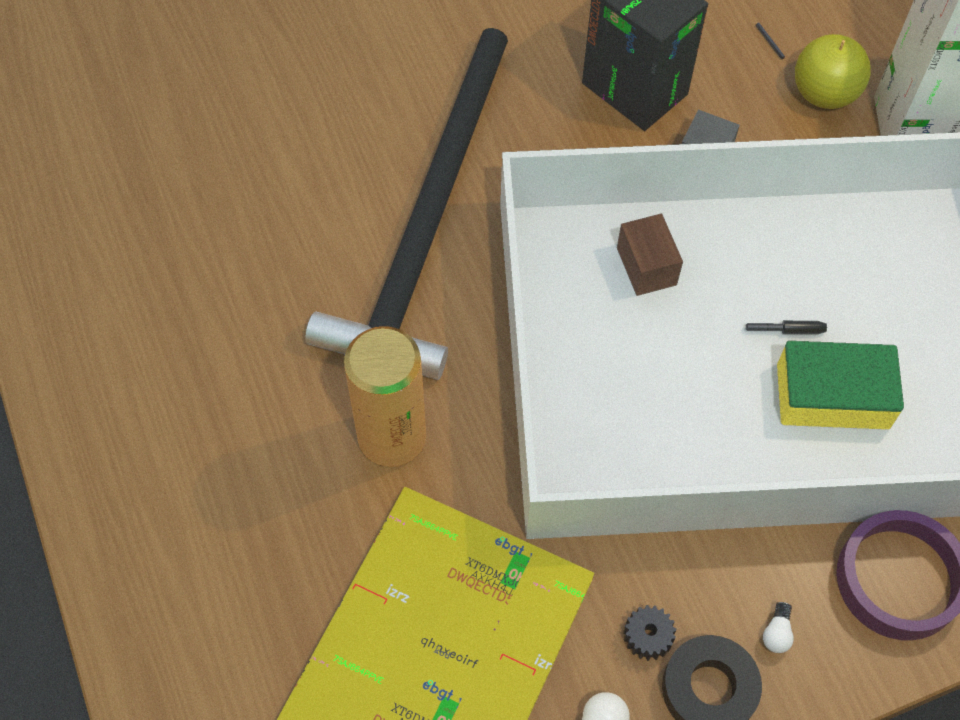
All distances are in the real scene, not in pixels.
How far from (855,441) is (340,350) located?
0.407 metres

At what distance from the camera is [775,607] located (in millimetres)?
985

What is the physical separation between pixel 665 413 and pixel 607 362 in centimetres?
6.2

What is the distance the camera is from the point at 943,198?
1.158 metres

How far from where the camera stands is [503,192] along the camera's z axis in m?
1.099

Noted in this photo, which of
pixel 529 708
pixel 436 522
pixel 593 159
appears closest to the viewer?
pixel 529 708

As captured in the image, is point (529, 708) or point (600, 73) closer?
point (529, 708)

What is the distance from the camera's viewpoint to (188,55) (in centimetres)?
122.8

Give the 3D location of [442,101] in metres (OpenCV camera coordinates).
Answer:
(-0.033, -0.229, 1.206)

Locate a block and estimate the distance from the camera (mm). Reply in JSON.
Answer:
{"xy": [649, 254], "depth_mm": 1086}

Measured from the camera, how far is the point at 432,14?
125.2cm

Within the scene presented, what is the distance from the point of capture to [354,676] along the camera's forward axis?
95.7 centimetres

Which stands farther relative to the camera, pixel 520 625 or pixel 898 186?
pixel 898 186

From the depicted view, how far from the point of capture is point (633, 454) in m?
1.046

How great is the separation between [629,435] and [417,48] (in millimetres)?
423

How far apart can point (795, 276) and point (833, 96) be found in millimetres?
170

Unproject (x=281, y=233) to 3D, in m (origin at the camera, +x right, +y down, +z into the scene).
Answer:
(-0.167, -0.106, 1.140)

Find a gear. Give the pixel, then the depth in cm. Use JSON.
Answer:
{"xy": [653, 624], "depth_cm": 97.1}

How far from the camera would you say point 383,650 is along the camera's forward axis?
966mm
